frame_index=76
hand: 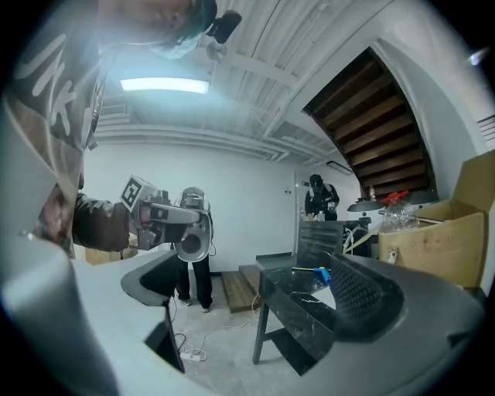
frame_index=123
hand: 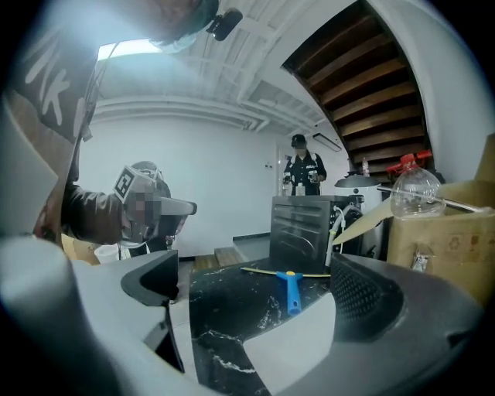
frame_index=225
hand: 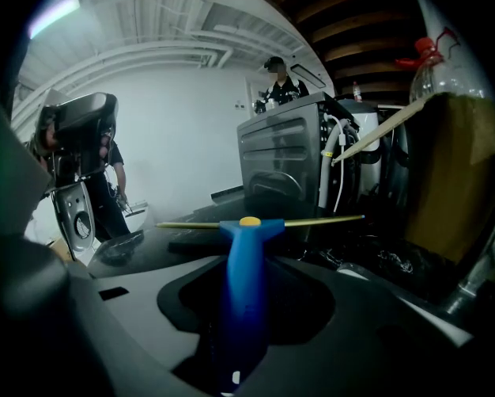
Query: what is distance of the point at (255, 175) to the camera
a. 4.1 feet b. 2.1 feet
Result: b
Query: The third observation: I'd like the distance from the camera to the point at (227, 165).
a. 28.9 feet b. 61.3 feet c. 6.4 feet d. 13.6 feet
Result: c
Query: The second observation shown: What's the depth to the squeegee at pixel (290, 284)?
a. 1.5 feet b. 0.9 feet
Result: b
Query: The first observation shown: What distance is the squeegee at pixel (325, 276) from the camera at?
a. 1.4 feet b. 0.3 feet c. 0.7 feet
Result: a
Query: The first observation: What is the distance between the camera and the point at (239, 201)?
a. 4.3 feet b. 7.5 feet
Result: b
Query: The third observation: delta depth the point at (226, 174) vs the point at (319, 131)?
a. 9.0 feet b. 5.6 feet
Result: b
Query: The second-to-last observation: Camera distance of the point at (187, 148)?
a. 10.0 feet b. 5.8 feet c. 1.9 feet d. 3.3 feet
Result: b
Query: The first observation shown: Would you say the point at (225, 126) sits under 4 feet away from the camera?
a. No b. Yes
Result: a
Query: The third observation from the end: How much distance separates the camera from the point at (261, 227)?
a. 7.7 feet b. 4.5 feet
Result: a
